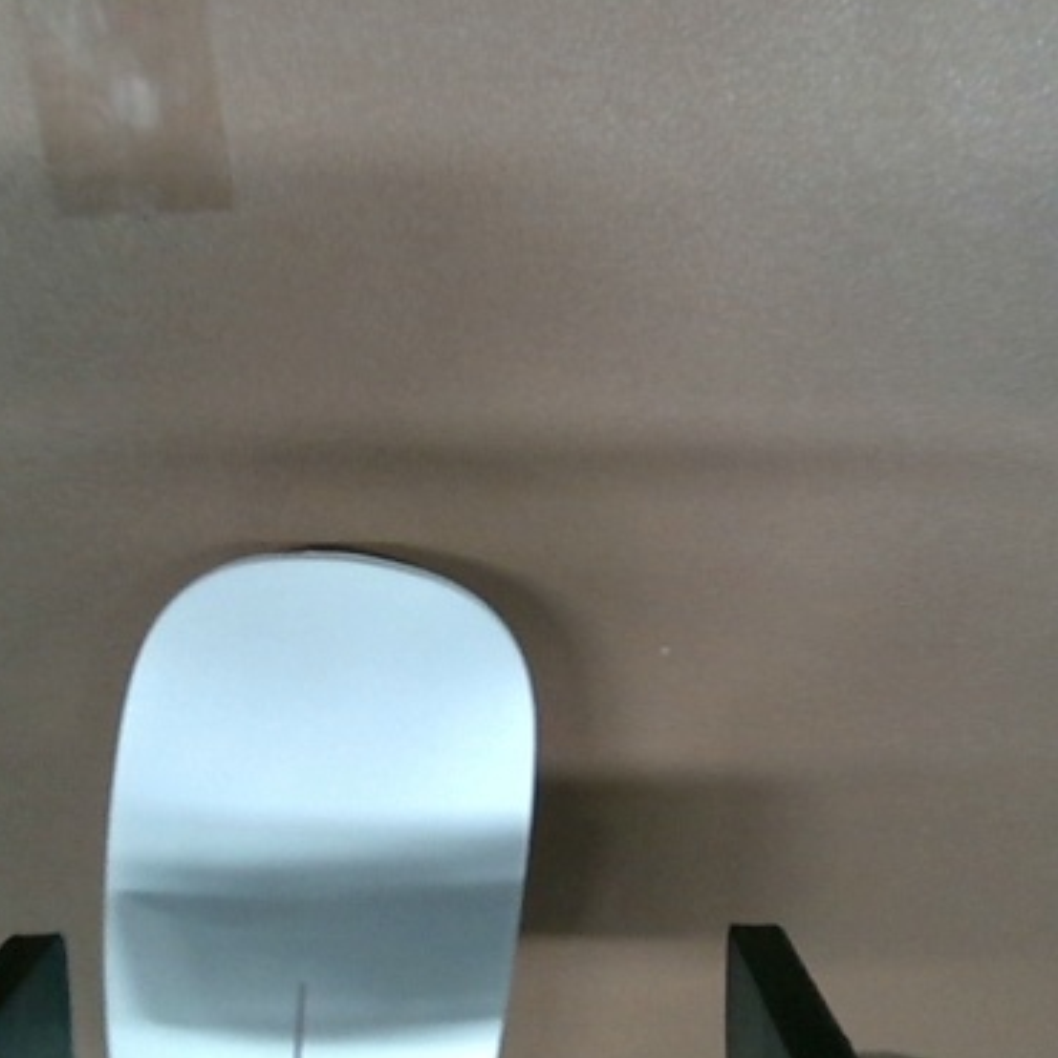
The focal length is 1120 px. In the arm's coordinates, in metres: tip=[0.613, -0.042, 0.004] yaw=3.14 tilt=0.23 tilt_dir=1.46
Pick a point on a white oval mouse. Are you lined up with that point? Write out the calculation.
White oval mouse: pixel (322, 807)
Spot straight below the gripper: (403, 951)
Offset right in the image ≈ -0.010 m
Offset up in the image ≈ 0.025 m
Image right, in the arm's axes = (cos(yaw), sin(yaw)) = (cos(3.14), sin(3.14)) = (-1.000, 0.002)
Image up, in the arm's axes = (-sin(yaw), cos(yaw)) = (-0.002, -1.000)
Move = offset right × image right + offset up × image up = -0.010 × (-1.000, 0.002) + 0.025 × (-0.002, -1.000) = (0.010, -0.025) m
Goal = tip + move = (0.613, -0.042) + (0.010, -0.025) = (0.623, -0.067) m
Distance to move = √(0.010² + (-0.025)²) = 0.027 m
Lined up (within 0.02 m)? 0.027 ≥ 0.02, so no
